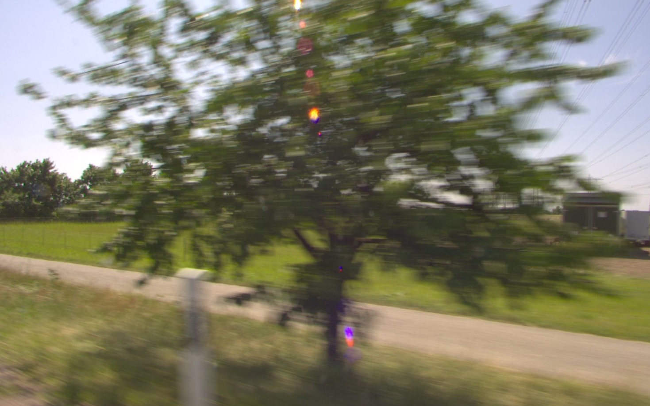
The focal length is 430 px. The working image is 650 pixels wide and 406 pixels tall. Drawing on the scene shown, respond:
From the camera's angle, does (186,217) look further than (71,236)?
No

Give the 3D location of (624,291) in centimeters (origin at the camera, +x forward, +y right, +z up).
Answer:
(1389, 957, -272)

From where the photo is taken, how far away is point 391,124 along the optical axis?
404 centimetres

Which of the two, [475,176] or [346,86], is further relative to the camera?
[475,176]

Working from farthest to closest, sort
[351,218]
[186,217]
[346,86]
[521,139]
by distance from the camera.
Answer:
[186,217]
[351,218]
[346,86]
[521,139]

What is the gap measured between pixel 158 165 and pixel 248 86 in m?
1.71

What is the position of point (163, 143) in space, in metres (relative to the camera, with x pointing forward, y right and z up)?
(5.26, -1.96, 0.69)

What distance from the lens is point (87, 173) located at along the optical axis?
57.1 meters

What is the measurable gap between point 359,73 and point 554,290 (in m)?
12.6

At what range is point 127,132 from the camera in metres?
5.38

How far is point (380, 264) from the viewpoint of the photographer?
4.05 meters

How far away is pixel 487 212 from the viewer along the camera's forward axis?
5.33m

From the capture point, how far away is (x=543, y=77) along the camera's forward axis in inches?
183

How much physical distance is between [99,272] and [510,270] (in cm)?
1626

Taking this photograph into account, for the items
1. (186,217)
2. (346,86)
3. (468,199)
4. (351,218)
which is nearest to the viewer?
(346,86)

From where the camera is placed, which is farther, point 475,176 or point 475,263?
point 475,176

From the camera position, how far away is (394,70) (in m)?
3.60

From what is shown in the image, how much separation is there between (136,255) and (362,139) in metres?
3.68

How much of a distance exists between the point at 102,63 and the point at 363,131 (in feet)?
9.13

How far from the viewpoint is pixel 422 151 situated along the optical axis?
3.15 m

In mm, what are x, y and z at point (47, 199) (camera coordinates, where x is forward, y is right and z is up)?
(54505, -34712, 452)

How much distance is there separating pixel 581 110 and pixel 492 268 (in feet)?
7.78

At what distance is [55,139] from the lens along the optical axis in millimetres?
4911
